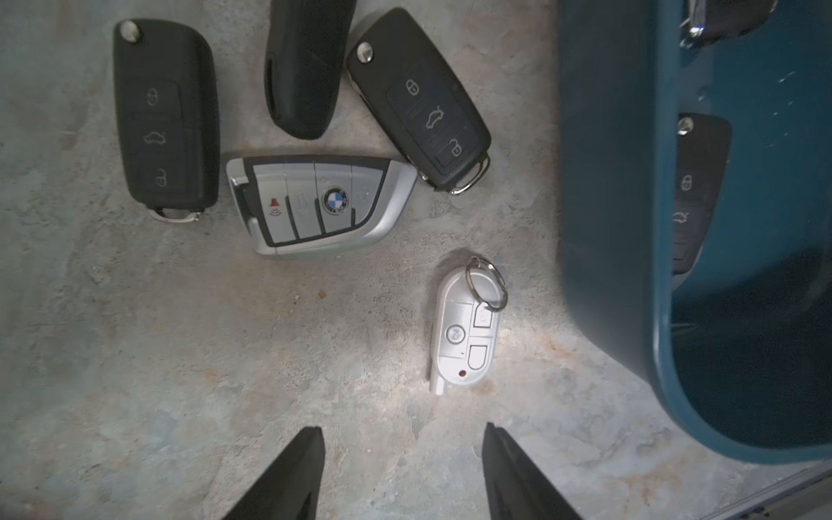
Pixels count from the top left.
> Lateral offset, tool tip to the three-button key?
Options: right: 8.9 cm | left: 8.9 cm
left: 8.9 cm
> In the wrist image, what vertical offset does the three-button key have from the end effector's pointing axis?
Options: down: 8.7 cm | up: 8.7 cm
up: 8.7 cm
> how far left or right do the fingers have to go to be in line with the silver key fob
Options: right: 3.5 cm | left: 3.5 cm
left: 3.5 cm
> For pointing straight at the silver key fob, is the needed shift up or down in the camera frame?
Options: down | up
up
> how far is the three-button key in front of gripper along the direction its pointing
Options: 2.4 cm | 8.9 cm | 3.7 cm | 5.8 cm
5.8 cm
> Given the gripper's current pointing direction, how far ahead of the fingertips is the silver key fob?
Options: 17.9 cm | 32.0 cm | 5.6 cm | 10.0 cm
5.6 cm
